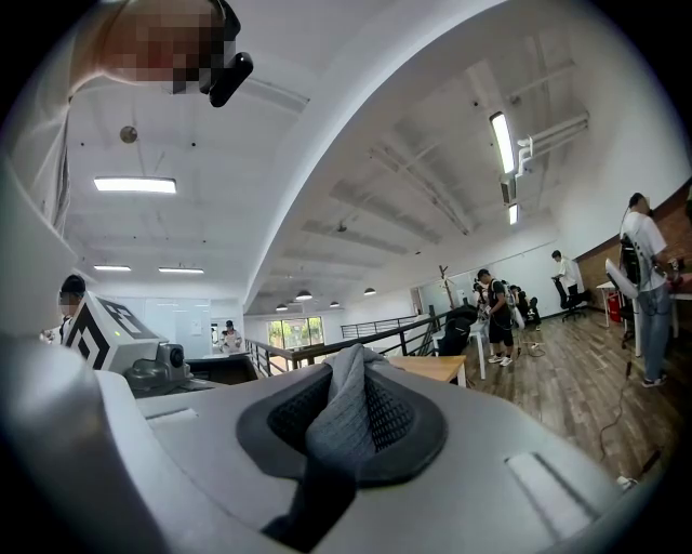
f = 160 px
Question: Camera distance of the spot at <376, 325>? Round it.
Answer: 21ft

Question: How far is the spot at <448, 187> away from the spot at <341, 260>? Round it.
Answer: 13ft

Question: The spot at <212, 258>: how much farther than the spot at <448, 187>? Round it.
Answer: 5ft

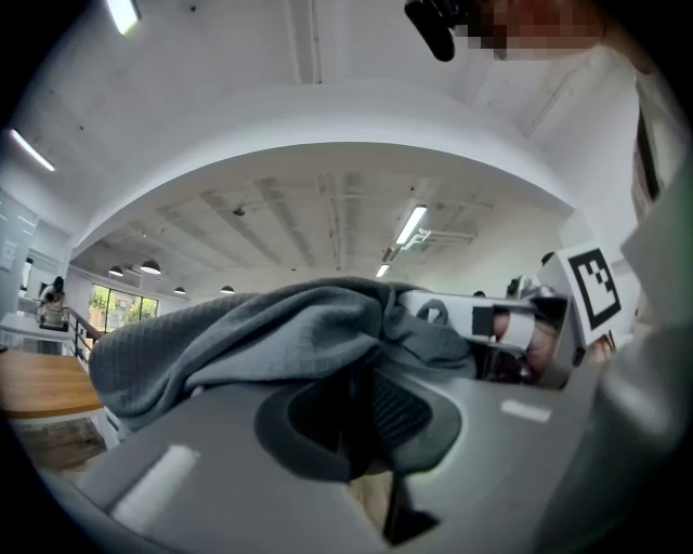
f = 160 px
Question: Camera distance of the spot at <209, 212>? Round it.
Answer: 10ft

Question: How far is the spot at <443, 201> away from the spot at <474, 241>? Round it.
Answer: 4ft

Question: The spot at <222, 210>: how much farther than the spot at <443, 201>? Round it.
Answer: 2ft

